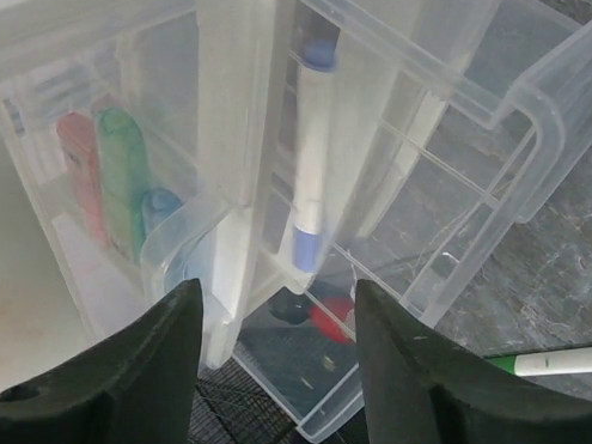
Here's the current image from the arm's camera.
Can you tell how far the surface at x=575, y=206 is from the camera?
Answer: approx. 23.8 centimeters
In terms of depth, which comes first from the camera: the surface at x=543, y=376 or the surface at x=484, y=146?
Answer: the surface at x=484, y=146
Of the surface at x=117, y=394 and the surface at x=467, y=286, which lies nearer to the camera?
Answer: the surface at x=117, y=394
